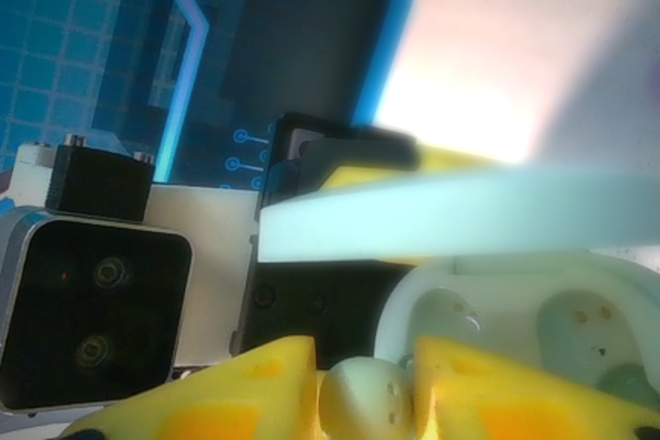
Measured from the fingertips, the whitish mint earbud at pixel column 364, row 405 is 9mm away.
